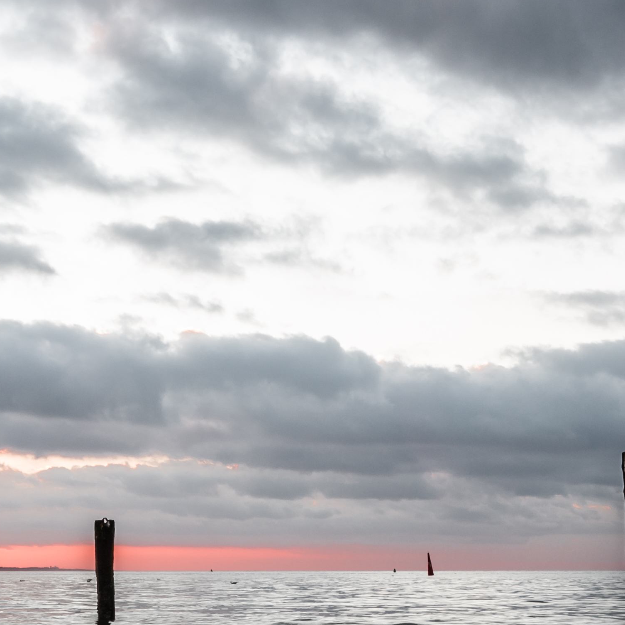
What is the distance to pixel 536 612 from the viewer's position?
149 ft

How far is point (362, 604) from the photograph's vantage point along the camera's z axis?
53.3 metres

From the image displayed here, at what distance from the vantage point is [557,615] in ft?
144

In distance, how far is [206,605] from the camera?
53577 mm

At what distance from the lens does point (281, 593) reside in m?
77.0

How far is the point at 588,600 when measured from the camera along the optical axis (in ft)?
213

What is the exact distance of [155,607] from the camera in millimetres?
51563
